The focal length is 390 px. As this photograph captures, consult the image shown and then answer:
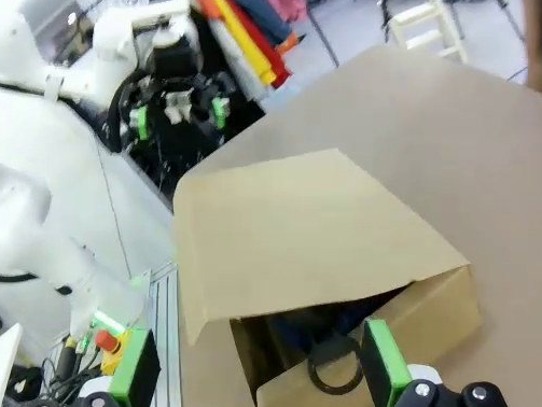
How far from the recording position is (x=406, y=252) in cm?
26.8

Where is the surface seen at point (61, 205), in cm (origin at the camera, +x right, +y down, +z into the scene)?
(-93.6, 0.0, 158.5)

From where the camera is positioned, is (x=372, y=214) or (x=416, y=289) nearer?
(x=416, y=289)

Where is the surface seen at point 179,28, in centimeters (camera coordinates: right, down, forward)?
(-12.3, -24.2, 49.3)

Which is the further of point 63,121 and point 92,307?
point 63,121

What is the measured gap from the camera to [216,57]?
1.773 m

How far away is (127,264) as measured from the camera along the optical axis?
5.821 ft

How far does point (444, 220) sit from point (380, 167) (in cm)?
14.7

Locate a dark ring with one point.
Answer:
(335, 372)

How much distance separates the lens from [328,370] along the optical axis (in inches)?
9.89

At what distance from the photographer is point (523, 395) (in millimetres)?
220

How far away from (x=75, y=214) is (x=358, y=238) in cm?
163.6

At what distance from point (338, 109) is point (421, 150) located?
25.0cm

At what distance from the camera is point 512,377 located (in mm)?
236

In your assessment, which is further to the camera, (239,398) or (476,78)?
(476,78)

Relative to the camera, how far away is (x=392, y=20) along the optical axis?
2.261 metres

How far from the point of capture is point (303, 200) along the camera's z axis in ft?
1.180

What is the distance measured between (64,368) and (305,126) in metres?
0.753
